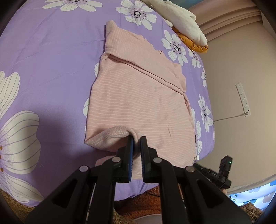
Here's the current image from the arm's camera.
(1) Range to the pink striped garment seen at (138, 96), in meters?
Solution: 0.220 m
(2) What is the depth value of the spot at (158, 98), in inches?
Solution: 10.7 in
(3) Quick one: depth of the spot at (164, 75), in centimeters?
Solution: 32.4 cm
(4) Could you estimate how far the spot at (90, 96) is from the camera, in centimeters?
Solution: 15.4 cm
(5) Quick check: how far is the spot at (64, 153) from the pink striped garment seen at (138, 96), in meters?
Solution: 0.173 m
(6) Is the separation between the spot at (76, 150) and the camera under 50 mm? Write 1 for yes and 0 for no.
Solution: 0
